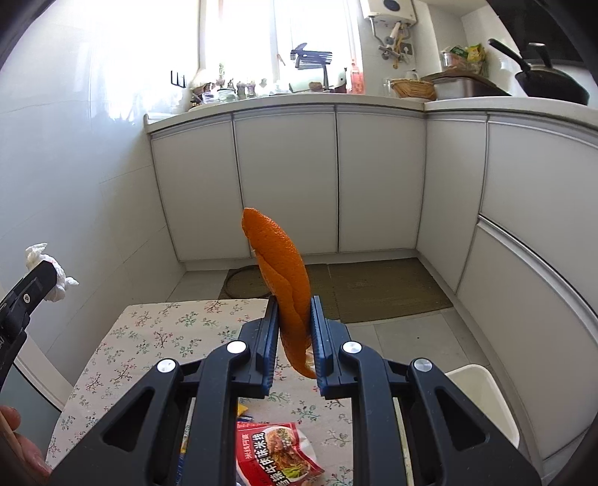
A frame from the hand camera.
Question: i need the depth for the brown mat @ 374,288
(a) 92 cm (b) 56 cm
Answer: (a) 92 cm

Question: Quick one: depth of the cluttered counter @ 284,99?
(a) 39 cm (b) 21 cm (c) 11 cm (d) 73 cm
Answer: (d) 73 cm

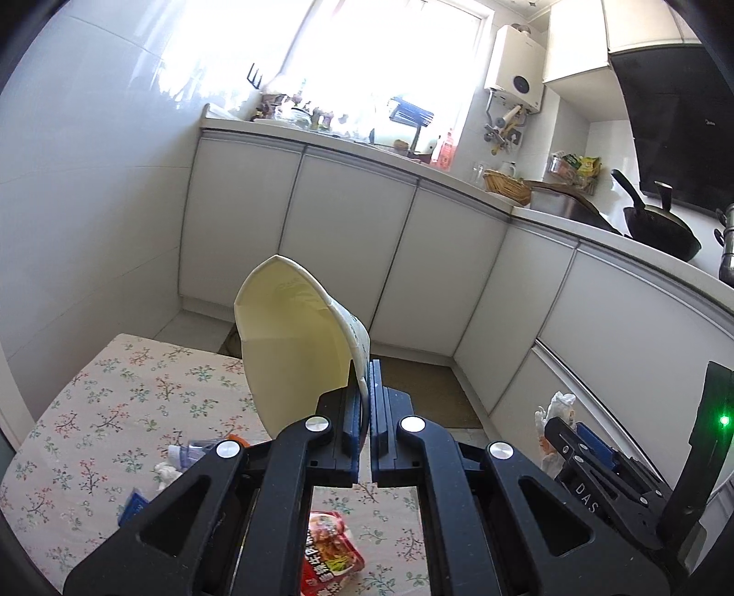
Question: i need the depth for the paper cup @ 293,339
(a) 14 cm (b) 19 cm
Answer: (a) 14 cm

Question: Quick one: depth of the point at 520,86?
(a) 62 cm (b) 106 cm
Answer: (b) 106 cm

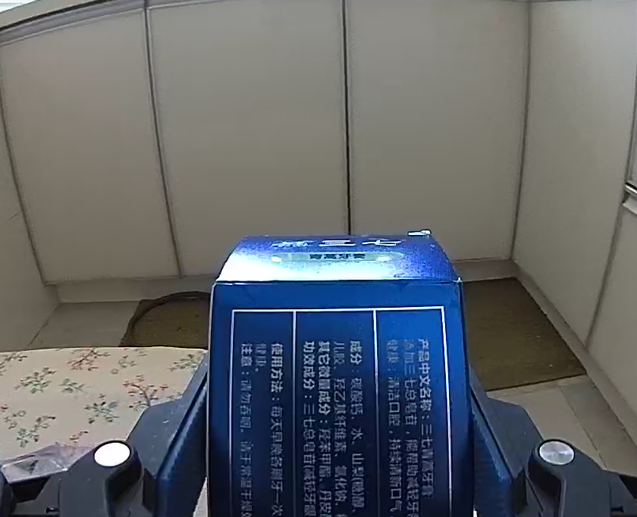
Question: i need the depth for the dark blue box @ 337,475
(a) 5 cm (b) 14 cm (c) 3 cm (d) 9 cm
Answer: (d) 9 cm

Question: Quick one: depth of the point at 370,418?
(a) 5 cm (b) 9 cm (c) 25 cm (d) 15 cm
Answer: (b) 9 cm

